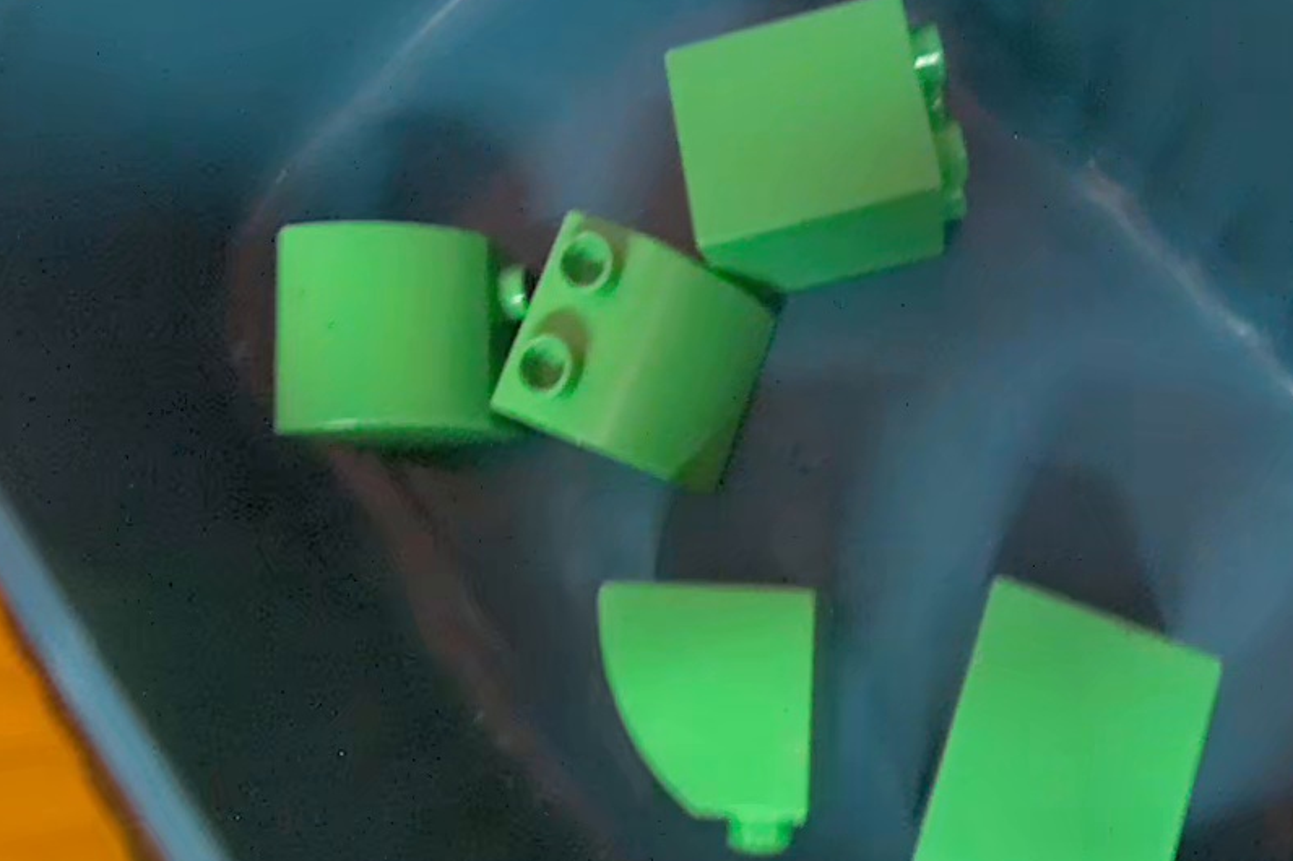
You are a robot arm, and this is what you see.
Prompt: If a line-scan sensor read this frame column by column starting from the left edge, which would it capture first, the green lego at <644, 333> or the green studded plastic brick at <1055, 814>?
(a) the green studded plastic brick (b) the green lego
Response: b

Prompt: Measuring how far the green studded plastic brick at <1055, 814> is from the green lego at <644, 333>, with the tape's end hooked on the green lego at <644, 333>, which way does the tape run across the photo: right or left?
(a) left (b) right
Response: b

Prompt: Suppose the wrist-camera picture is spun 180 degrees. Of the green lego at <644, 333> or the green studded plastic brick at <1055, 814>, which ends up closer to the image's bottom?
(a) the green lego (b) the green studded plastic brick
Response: a

